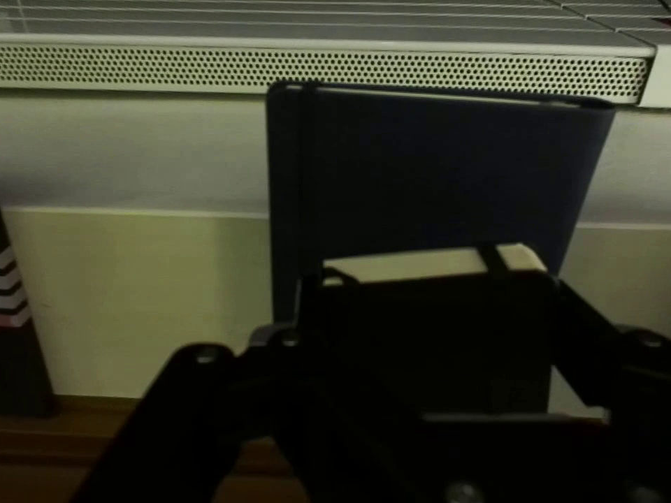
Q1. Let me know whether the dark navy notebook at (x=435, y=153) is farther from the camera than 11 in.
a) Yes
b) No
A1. b)

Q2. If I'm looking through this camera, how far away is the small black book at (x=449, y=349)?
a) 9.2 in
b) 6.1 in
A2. b)

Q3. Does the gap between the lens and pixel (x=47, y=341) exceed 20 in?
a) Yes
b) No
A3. b)

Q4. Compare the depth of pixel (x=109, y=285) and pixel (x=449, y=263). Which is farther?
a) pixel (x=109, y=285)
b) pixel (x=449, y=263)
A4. a)

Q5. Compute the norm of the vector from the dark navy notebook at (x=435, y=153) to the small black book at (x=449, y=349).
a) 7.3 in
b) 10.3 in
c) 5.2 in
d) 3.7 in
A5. d)

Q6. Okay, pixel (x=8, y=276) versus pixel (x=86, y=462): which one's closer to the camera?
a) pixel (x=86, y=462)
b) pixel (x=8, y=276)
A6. b)

